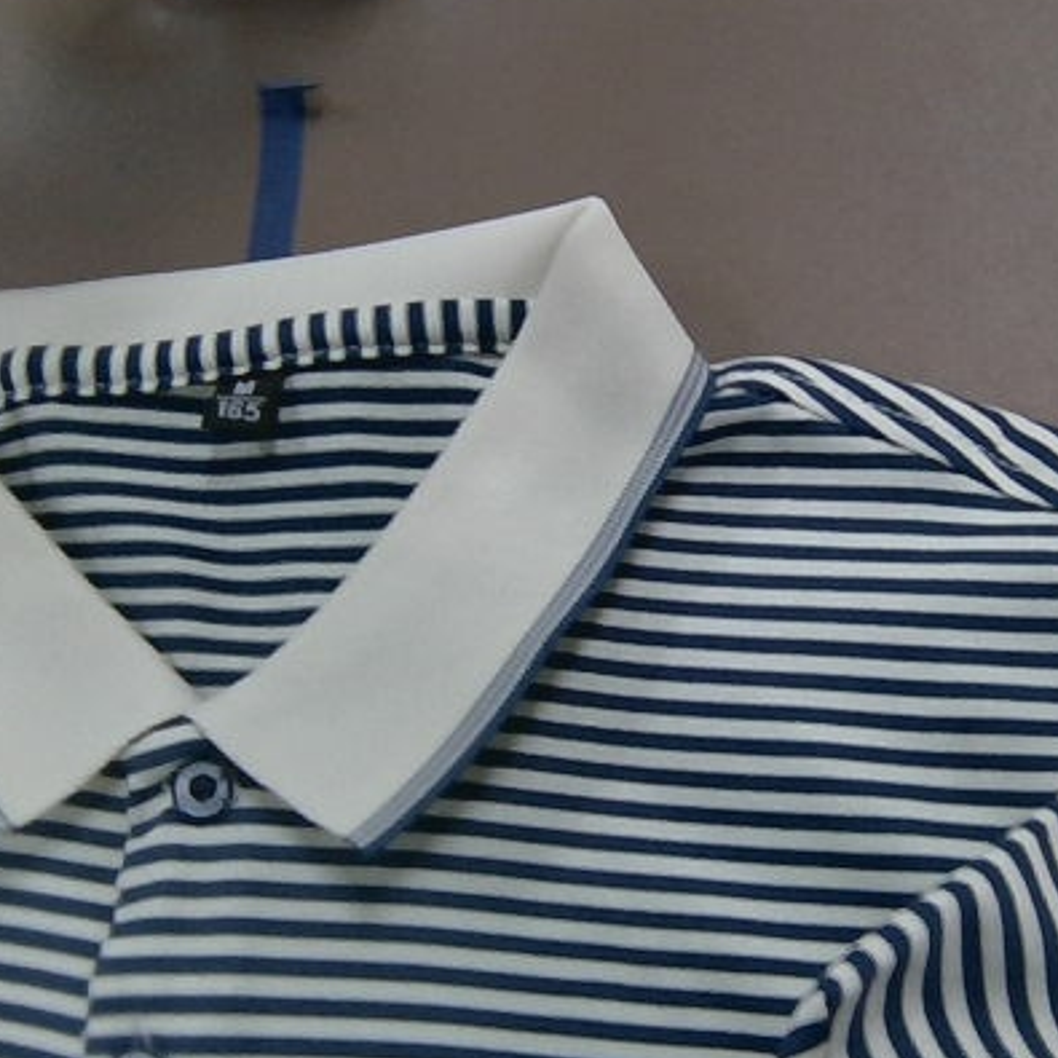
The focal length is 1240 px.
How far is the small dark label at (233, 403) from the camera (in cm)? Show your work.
Actual span ≈ 1.4 cm
Endpoints: (207, 403), (277, 403)
Apparent span = 277 - 207 = 70 px
Distance from the camera = focal length · actual span / apparent span = 1240 · 1.4 / 70 = 24.8 cm
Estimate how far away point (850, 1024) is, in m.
0.18
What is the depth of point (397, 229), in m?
0.26
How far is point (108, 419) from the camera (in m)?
0.25
